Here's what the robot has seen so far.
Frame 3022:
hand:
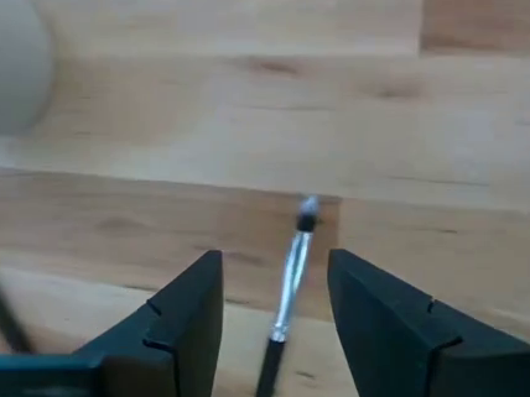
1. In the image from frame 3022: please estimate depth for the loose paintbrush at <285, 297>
144 mm
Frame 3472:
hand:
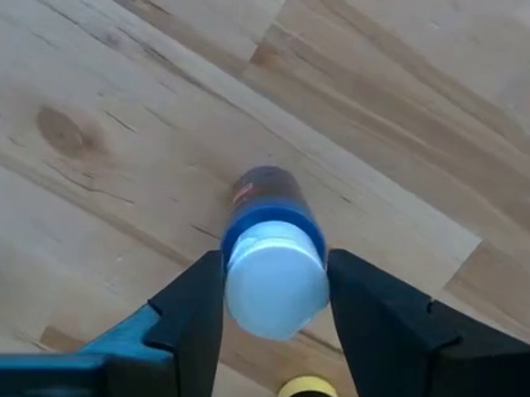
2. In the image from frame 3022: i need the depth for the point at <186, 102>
140 mm
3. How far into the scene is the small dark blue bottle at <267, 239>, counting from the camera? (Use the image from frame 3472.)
103 mm
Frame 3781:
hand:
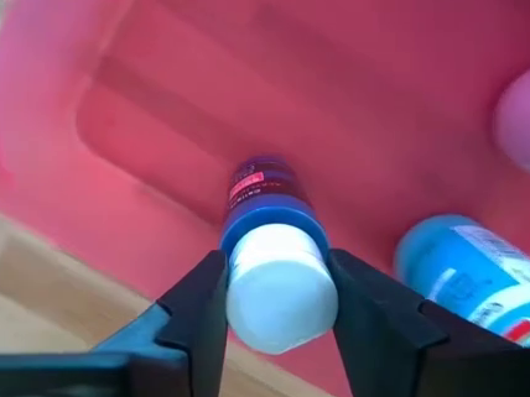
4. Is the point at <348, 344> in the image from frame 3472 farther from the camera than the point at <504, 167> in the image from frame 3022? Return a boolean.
false
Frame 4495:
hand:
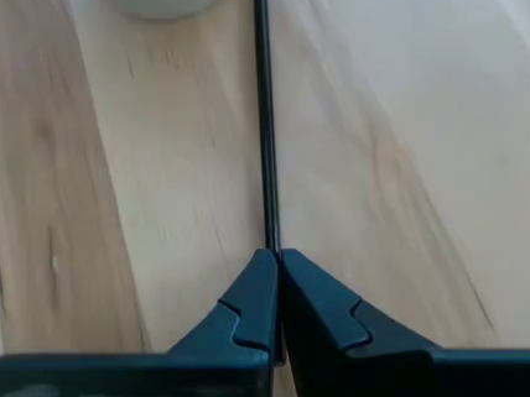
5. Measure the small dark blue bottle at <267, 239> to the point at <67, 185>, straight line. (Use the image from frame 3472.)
136 mm
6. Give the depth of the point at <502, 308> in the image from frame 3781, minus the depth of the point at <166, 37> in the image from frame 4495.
30 mm
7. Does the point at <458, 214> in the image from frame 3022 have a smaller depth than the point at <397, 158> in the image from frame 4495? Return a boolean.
false
